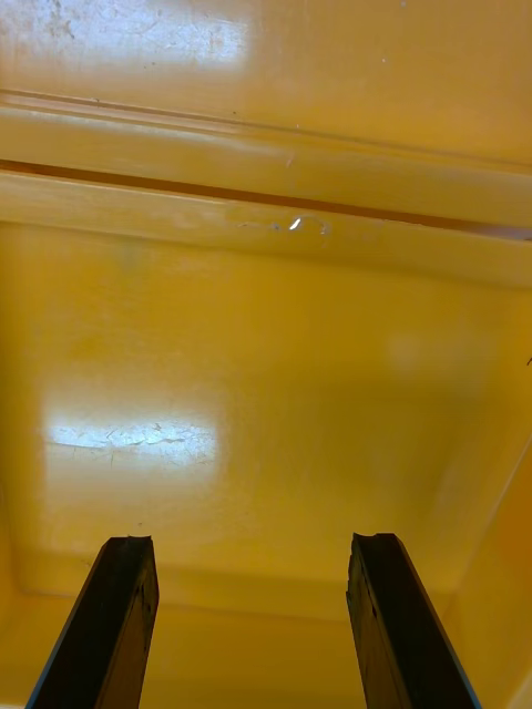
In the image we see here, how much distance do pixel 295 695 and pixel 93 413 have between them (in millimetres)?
226

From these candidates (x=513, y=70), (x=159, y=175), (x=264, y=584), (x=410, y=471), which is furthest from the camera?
(x=264, y=584)

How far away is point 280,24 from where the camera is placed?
165 mm

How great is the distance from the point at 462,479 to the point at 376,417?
7.1 cm

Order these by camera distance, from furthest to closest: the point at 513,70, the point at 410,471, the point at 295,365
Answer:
1. the point at 410,471
2. the point at 295,365
3. the point at 513,70

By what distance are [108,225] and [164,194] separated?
0.02m

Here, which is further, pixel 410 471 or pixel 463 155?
pixel 410 471

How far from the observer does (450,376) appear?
226mm

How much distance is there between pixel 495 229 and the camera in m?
0.13

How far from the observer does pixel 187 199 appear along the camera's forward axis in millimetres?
129

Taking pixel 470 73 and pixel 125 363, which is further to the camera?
pixel 125 363

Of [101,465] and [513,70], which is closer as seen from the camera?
[513,70]

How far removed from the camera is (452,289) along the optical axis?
0.21 meters

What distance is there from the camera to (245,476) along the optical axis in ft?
0.84

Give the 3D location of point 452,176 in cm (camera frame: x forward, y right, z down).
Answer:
(12.6, 5.8, -4.9)

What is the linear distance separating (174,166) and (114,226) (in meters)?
0.03

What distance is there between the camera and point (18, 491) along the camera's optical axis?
263 mm

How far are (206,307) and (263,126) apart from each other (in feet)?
0.28

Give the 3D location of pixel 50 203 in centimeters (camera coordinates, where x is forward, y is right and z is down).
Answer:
(13.1, -6.2, -4.3)

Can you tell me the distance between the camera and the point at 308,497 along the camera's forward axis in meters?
0.26

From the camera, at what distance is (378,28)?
16.4cm

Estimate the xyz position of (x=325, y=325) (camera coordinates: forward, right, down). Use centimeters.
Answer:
(21.5, 3.4, -0.9)

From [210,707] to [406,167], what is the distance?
0.33 metres
